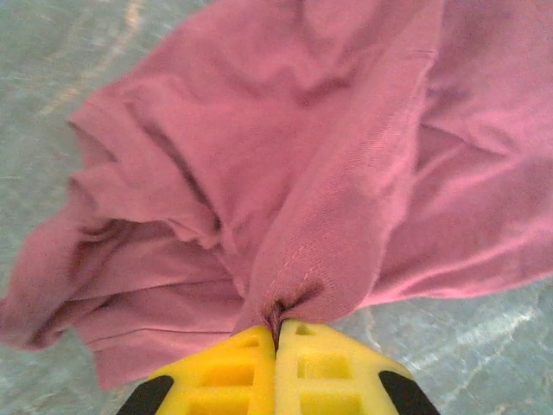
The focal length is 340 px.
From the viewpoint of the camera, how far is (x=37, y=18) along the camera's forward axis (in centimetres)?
25.7

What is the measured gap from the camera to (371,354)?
0.070 meters

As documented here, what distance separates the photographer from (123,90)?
242 millimetres

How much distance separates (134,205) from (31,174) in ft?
0.311

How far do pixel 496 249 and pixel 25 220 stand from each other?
0.315 meters

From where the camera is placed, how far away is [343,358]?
7.0 cm

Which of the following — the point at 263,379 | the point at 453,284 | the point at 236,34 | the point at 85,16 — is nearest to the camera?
the point at 263,379

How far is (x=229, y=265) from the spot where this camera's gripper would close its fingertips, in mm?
124

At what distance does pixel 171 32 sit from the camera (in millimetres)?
249

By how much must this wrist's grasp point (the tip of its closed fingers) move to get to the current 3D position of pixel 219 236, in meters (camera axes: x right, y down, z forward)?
(-0.034, -0.017, 0.122)

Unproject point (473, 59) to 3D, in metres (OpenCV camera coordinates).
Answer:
(0.132, -0.098, 0.221)

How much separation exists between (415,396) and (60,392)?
0.797 ft

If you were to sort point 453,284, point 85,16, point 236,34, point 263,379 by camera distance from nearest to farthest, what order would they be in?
point 263,379 → point 453,284 → point 236,34 → point 85,16

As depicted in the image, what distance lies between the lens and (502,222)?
8.47 inches

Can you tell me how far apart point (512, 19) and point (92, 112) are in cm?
28.8

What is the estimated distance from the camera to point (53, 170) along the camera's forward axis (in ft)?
0.783

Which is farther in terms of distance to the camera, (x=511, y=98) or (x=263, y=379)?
(x=511, y=98)

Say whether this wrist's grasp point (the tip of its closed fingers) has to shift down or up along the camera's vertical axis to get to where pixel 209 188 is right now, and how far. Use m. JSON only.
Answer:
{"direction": "up", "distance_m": 0.048}

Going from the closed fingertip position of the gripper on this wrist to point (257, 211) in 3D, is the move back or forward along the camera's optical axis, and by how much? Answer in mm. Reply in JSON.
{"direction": "forward", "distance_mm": 123}

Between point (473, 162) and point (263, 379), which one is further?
point (473, 162)

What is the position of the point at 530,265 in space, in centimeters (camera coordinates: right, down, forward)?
(16.4, 3.6, 21.3)

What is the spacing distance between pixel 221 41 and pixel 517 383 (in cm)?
28.7

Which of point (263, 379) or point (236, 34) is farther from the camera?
point (236, 34)

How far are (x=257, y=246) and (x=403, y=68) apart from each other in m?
0.135

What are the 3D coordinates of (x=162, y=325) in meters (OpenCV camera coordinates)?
(-0.069, 0.074, 0.213)

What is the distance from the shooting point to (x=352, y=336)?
0.213 meters

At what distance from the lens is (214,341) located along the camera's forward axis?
21.0 centimetres
